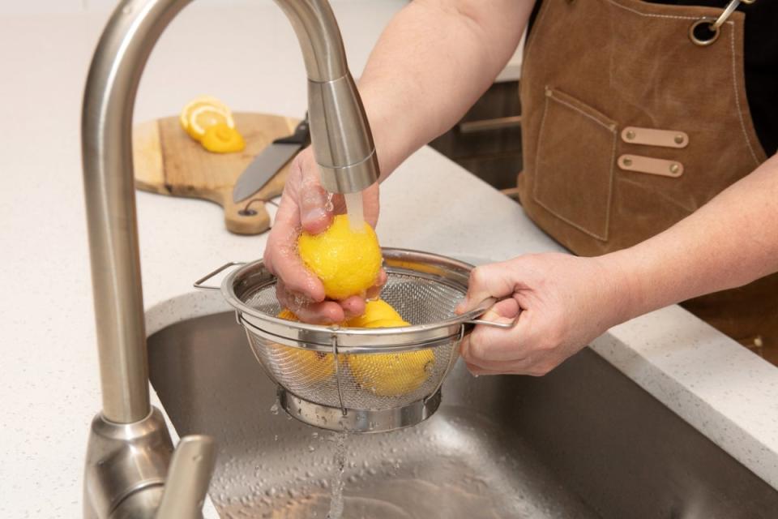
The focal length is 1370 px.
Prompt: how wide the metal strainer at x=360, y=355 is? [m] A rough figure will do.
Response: Roughly 0.22 m.

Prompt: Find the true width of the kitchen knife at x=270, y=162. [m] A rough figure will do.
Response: Just about 0.03 m.

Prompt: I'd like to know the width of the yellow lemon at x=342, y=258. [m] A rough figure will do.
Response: Maybe 0.07 m.

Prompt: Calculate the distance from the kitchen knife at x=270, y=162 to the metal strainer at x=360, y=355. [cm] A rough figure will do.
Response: Close to 56 cm.

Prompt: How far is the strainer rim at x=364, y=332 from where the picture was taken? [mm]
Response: The depth is 1081 mm.

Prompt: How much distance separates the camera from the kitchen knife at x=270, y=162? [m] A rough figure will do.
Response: Roughly 1.64 m.

